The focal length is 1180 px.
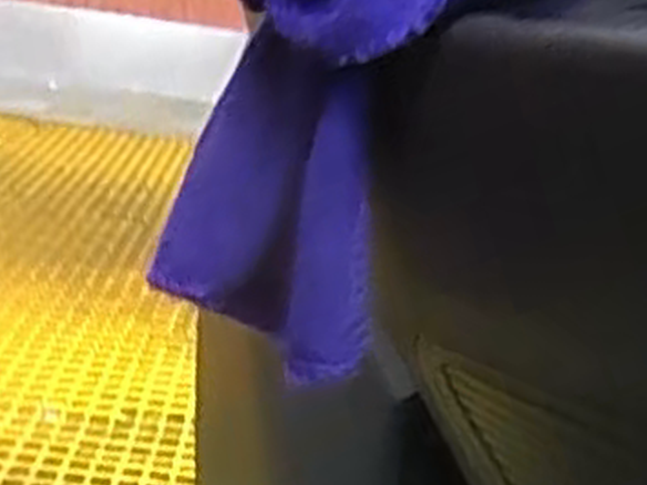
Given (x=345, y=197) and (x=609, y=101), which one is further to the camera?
(x=609, y=101)

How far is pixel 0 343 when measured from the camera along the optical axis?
2.227 meters

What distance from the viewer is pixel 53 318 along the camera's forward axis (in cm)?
235.5

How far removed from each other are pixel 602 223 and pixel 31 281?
7.603 feet

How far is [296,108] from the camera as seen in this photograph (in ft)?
0.941

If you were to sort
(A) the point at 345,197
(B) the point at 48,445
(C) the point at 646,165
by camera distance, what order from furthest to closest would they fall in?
(B) the point at 48,445
(C) the point at 646,165
(A) the point at 345,197

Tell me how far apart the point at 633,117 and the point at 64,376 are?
1.886 metres

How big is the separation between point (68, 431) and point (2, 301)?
0.537 m

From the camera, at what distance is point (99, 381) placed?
6.967 feet

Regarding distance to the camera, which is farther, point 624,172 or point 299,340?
point 624,172

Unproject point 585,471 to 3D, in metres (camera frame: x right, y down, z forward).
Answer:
(0.080, 0.069, 0.367)

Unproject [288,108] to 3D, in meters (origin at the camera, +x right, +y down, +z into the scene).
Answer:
(-0.009, -0.033, 0.288)

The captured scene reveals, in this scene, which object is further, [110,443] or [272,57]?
[110,443]

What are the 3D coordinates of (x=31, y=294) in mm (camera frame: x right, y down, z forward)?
(-608, 107, 2470)

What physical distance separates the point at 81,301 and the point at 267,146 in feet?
7.310

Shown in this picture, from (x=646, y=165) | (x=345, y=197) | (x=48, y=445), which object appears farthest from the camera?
(x=48, y=445)

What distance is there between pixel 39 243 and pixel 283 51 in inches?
103.10

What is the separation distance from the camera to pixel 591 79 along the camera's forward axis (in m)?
0.356

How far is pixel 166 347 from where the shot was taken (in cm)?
228.0

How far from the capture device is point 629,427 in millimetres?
354

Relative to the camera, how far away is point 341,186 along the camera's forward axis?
0.269m

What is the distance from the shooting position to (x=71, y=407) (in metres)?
2.035
